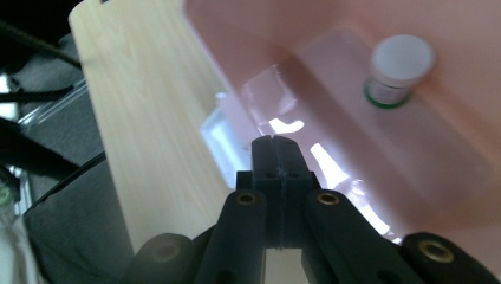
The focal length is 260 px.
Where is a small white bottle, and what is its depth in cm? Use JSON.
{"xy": [402, 62], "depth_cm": 19.1}
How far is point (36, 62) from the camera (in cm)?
144.0
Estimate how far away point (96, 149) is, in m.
1.123
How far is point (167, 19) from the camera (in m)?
0.354
